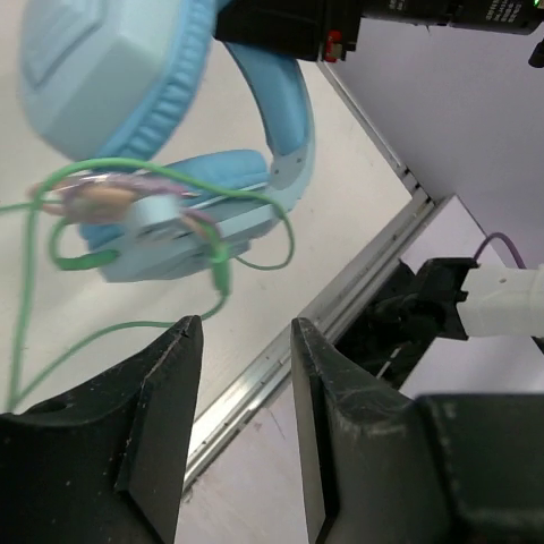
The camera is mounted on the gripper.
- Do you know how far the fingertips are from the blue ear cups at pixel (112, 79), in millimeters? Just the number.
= 99
